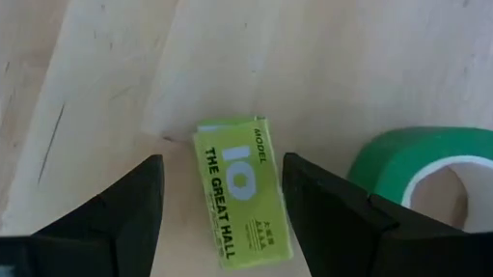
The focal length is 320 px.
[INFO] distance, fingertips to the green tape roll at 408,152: 0.059 m
